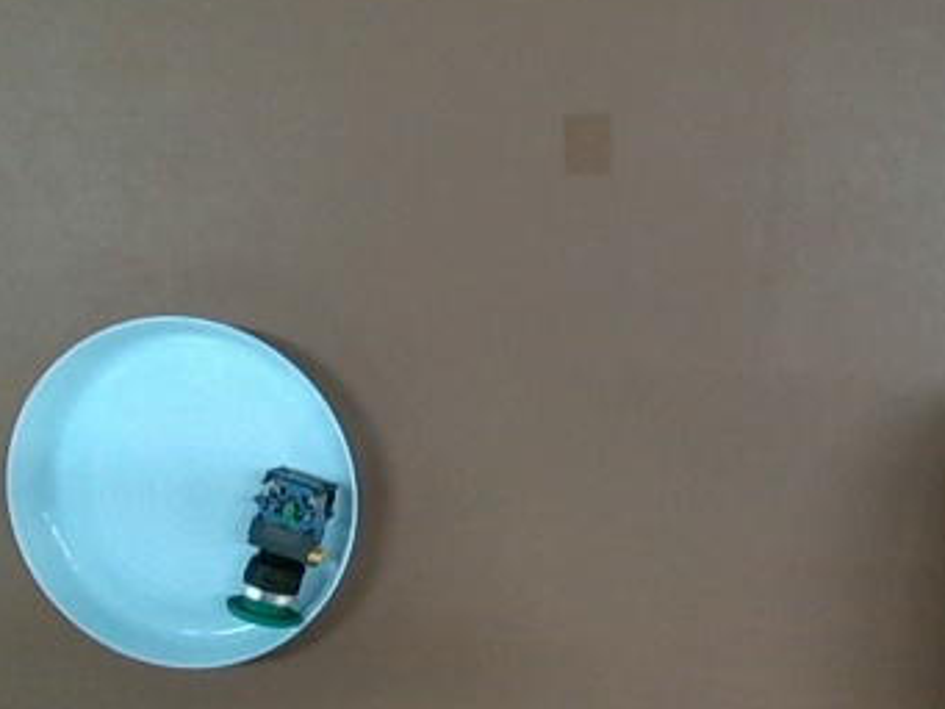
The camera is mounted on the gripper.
The distance from the camera to the plate comes out to 22 inches.
The true width of the plate is 7 inches.
